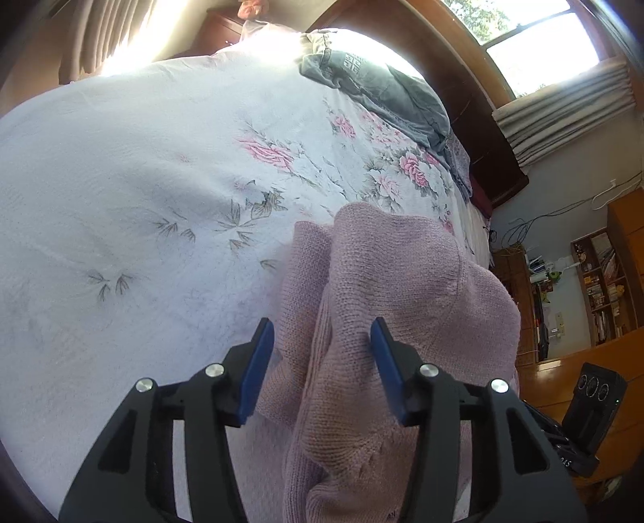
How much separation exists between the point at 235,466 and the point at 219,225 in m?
0.186

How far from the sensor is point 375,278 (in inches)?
5.68

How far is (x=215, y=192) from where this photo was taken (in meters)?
0.206

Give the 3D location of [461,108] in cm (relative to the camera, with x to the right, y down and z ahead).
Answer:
(85.4, -96.2, 112.8)

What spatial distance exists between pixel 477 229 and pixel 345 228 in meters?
1.395

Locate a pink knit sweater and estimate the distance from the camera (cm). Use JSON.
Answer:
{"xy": [403, 298], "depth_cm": 14.7}

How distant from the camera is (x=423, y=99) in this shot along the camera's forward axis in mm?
844

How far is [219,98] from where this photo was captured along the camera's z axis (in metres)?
0.344

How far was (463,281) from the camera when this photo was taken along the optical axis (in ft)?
0.513

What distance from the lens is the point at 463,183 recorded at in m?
1.173

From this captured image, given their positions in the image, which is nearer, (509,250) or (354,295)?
(354,295)

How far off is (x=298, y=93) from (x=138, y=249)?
0.578 m

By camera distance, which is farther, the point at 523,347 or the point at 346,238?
the point at 523,347

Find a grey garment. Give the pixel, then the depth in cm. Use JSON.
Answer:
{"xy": [374, 89], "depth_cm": 74.4}

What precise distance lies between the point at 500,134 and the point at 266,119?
5.232ft

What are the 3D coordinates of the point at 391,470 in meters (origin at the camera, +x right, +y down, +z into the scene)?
(0.036, 0.108, 0.092)

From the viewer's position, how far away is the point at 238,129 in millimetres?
338

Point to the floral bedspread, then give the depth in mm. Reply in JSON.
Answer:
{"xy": [121, 181], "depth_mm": 143}

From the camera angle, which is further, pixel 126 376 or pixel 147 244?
pixel 147 244

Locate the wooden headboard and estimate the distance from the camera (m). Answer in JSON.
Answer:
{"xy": [463, 81], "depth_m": 0.990}

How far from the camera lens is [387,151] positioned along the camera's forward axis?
0.749m
